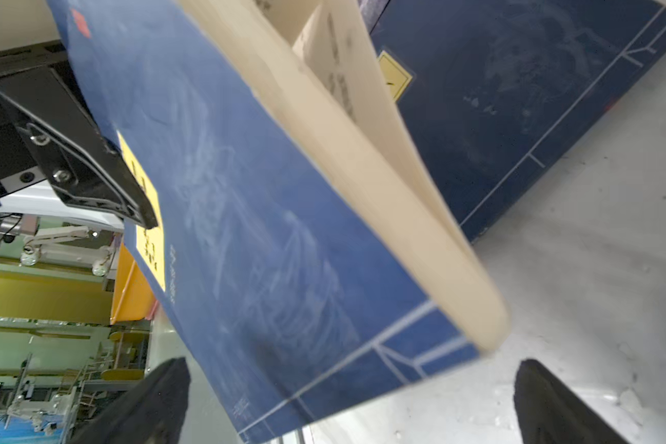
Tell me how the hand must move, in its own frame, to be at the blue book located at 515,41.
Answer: 3.0 inches right, then 2.8 inches up, then 4.3 inches forward
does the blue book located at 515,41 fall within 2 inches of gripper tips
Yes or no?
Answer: no
